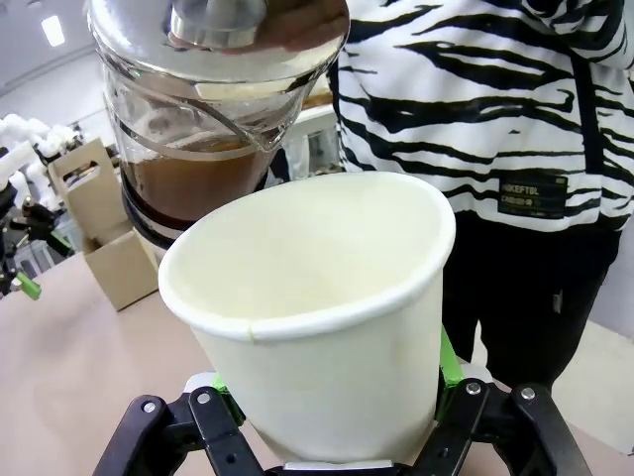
Question: Please report the distance between the lens and point 76,103. Roughly is fine.
Answer: 468 centimeters.

Question: depth check: point 328,119 vs point 606,379, which is farther
Answer: Point 328,119.

Question: Need depth of point 49,412 from the camera. Roughly is fine.
Answer: 29 centimeters.

Question: hey which is further back, point 170,361 or point 60,78
Answer: Point 60,78.

Question: Distance of point 185,378 from the lens? Roughly is fine.
Answer: 31 centimeters.

